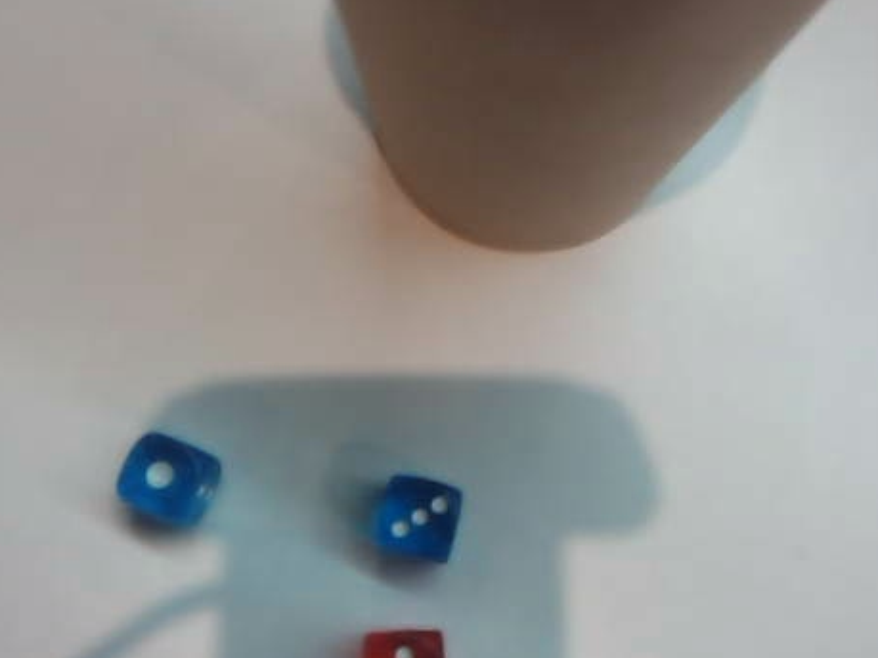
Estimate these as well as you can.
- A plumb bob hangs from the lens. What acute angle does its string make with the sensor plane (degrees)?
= 72
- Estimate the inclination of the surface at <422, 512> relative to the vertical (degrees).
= 85
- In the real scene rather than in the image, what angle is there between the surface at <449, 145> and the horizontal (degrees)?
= 82
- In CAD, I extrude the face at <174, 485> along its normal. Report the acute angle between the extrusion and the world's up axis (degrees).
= 14
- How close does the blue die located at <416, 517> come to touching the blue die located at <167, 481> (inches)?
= 1.0
